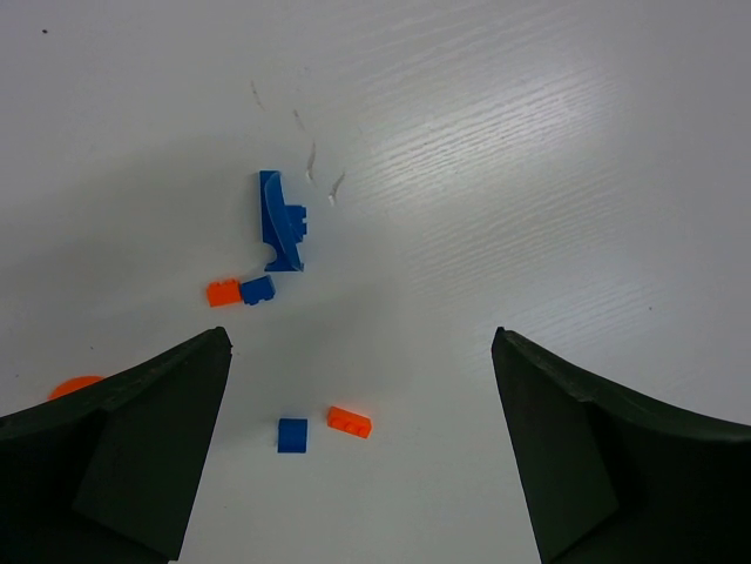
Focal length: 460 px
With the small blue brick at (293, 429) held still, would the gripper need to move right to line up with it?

nope

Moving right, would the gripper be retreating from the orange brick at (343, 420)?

yep

